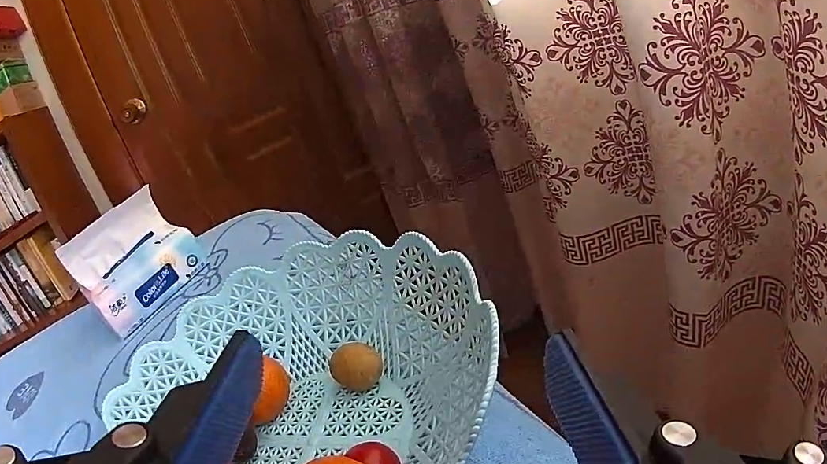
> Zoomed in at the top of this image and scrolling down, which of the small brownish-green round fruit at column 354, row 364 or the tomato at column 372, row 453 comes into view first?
the small brownish-green round fruit
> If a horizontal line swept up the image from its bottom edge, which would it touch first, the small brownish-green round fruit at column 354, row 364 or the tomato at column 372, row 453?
the tomato
